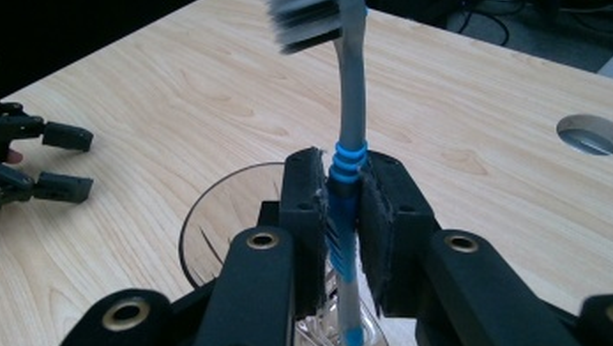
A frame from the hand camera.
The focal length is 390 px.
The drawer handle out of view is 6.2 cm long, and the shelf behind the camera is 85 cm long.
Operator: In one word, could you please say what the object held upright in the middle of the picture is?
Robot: Toothbrush
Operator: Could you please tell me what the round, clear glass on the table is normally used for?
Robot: Holding drinks
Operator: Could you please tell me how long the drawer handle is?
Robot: 6.2 cm
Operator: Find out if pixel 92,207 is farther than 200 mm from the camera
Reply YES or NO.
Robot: YES
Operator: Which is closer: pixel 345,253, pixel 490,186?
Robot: pixel 345,253
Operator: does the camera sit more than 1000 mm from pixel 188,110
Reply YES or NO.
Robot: NO
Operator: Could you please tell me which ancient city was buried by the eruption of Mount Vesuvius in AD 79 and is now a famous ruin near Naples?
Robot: Pompeii
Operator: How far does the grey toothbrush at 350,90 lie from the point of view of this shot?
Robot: 86 mm
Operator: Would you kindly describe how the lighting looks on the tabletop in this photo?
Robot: The tabletop is fairly evenly lit, with no harsh shadows.
